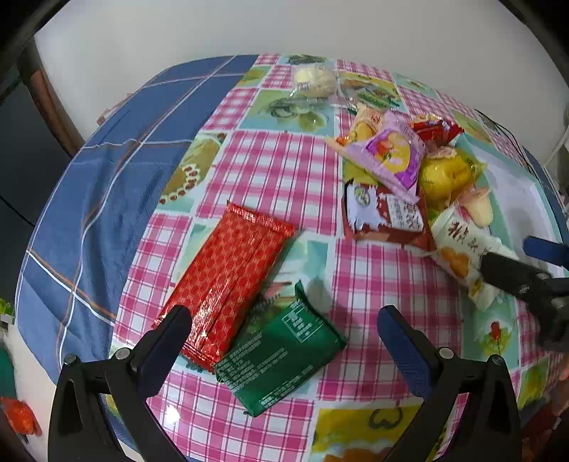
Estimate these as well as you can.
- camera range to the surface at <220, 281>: 14.3 centimetres
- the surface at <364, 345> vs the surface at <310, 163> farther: the surface at <310, 163>
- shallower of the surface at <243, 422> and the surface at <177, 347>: the surface at <177, 347>
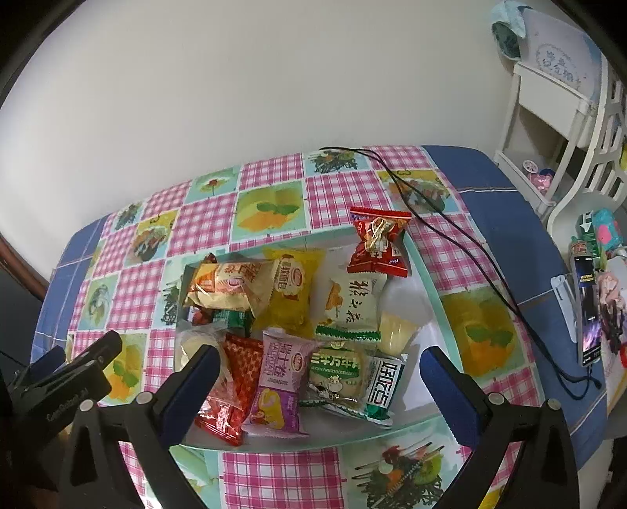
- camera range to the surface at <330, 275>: 28.9 centimetres
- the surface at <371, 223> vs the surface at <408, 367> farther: the surface at <371, 223>
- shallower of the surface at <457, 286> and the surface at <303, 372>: the surface at <303, 372>
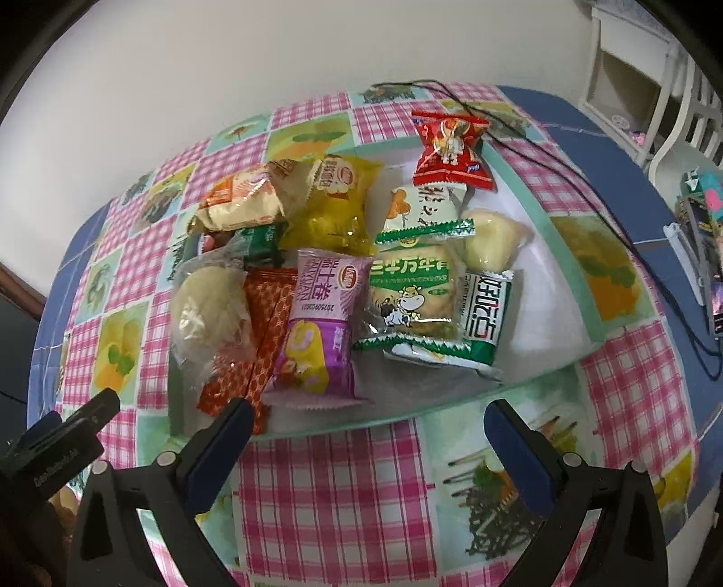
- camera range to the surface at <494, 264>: 16.2 centimetres
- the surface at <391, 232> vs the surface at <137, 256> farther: the surface at <137, 256>
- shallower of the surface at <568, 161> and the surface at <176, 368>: the surface at <176, 368>
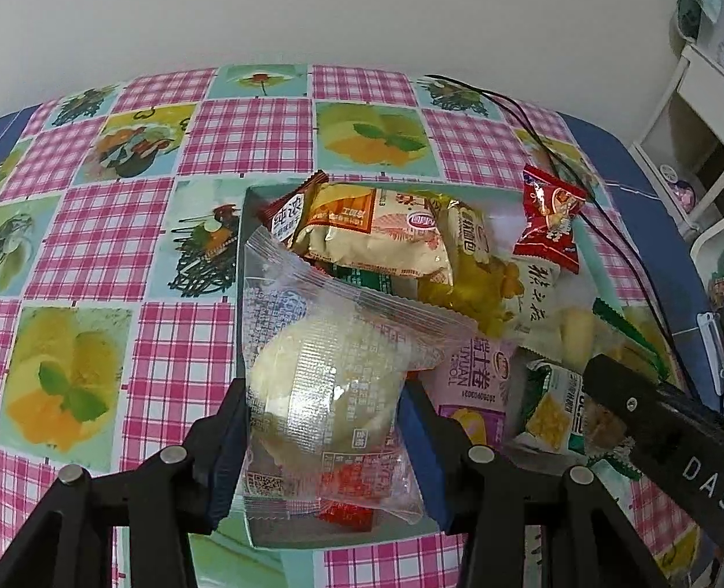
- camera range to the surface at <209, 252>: 24.0 centimetres
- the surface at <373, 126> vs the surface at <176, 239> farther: the surface at <373, 126>
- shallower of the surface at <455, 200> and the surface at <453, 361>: the surface at <453, 361>
